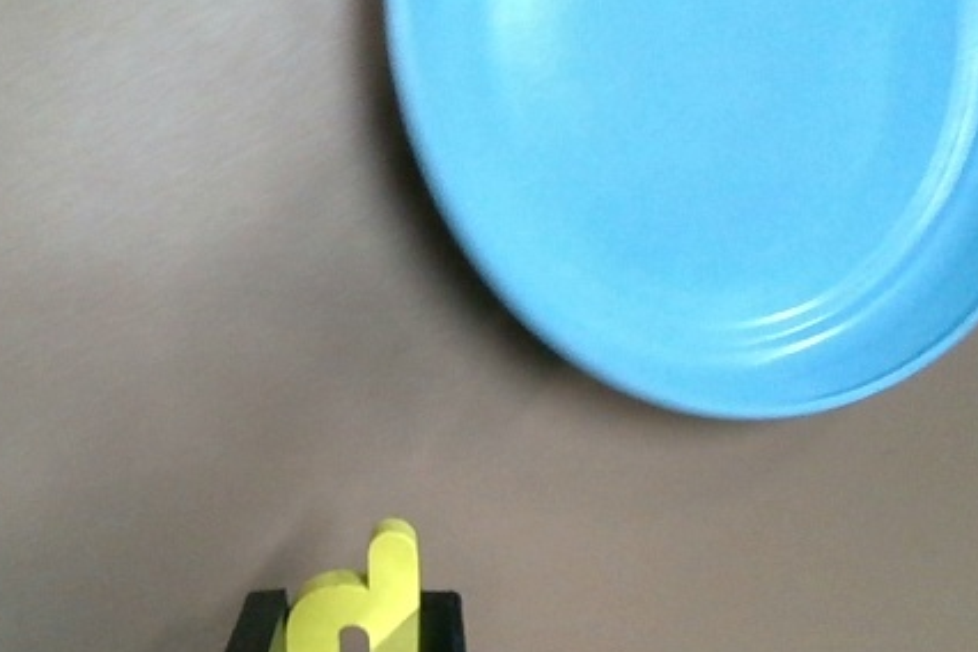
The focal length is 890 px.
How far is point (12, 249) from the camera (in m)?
0.19
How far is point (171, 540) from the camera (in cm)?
20.3
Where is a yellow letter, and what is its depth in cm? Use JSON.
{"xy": [377, 600], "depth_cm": 14.5}
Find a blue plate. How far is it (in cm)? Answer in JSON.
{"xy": [744, 26], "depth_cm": 22.9}
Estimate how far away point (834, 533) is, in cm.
25.6
